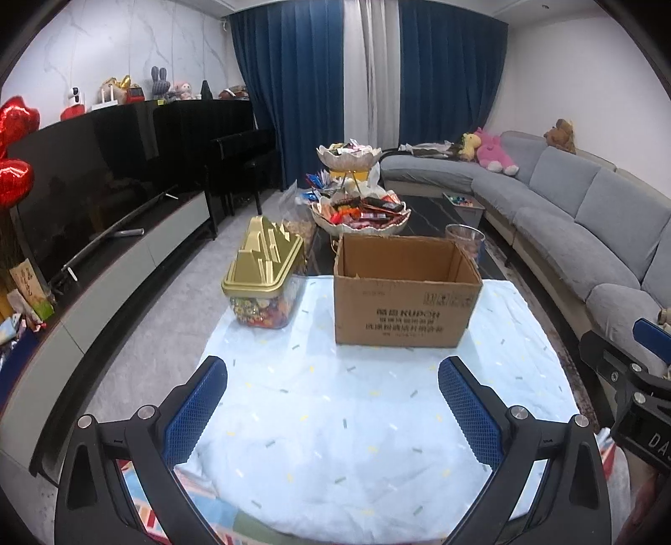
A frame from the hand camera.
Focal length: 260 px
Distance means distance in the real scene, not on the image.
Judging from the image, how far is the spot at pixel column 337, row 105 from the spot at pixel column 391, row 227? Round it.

88 in

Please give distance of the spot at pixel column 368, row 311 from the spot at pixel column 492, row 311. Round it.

13 in

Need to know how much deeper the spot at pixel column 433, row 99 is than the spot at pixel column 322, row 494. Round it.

70 in

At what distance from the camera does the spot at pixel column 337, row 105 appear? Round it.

84 in

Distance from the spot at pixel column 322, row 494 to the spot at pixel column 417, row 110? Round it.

117 in

